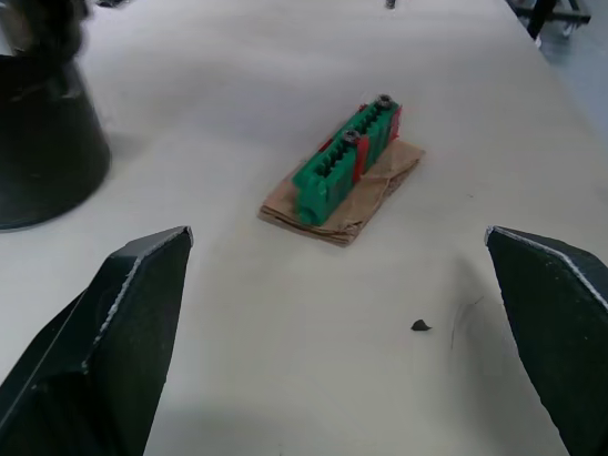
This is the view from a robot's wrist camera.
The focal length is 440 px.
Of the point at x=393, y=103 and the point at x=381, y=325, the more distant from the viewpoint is the point at x=393, y=103.
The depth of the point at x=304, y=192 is 11 centimetres.
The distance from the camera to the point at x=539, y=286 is 8 centimetres.
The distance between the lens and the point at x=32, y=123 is 10 centimetres.
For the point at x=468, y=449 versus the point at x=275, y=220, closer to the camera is the point at x=468, y=449.
